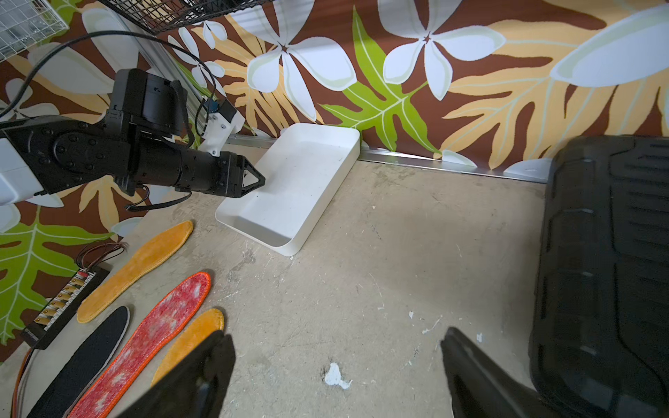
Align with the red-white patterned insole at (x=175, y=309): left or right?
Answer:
left
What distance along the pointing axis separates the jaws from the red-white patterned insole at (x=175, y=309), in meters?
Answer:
0.202
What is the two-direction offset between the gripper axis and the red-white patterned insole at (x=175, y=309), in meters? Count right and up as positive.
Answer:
(-0.253, -0.213)
